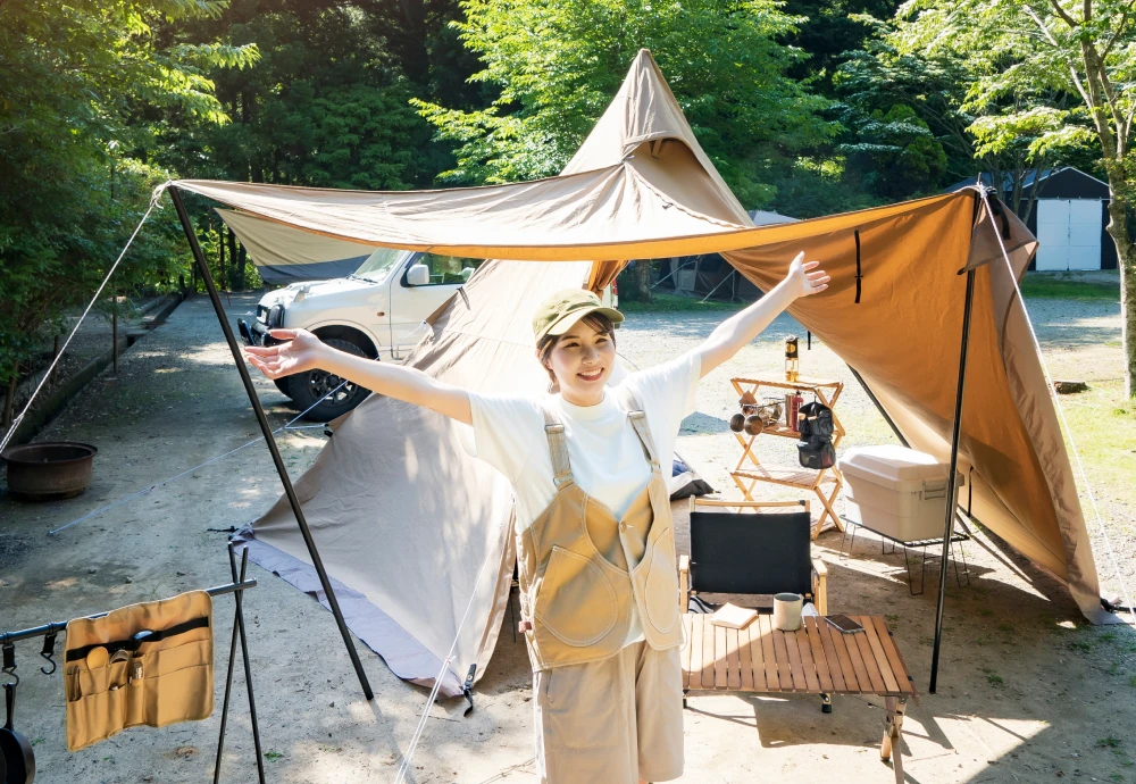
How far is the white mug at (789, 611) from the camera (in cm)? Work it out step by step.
Edges: (787, 592), (787, 631)
Physical span ≈ 17.2 cm
Apparent span = 631 − 592 = 39 px
Focal length ≈ 960 px
Distance from the camera = focal length × physical span ÷ apparent span = 960 × 17.2 ÷ 39 = 423.4 cm
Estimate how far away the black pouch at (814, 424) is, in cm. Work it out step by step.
Edges: (809, 402), (809, 442)
Physical span ≈ 24.6 cm
Apparent span = 442 − 402 = 40 px
Distance from the camera = focal length × physical span ÷ apparent span = 960 × 24.6 ÷ 40 = 590.4 cm
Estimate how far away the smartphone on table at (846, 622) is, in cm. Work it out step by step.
Edges: (824, 617), (863, 631)
Physical span ≈ 18.5 cm
Apparent span = √((863 − 824)² + (631 − 617)²) = 41 px
Distance from the camera = focal length × physical span ÷ apparent span = 960 × 18.5 ÷ 41 = 433.2 cm
